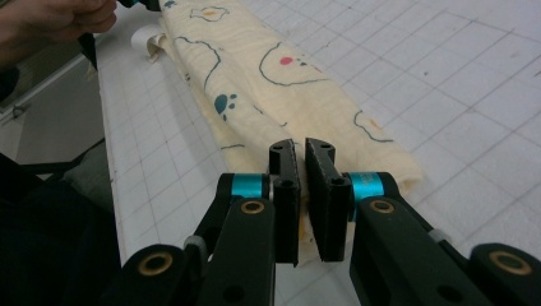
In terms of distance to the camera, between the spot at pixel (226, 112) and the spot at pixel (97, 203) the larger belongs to the spot at pixel (97, 203).
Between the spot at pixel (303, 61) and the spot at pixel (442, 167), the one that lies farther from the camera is the spot at pixel (303, 61).
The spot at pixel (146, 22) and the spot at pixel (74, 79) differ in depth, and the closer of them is the spot at pixel (146, 22).
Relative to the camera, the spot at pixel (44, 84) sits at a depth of 2264 mm.
